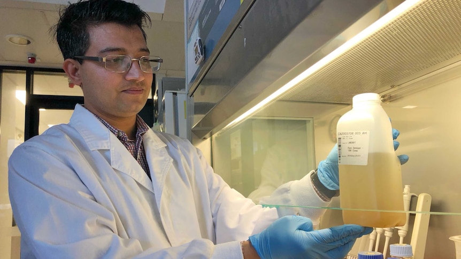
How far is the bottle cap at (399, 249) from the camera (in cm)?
89.3
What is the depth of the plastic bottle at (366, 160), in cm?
62.1
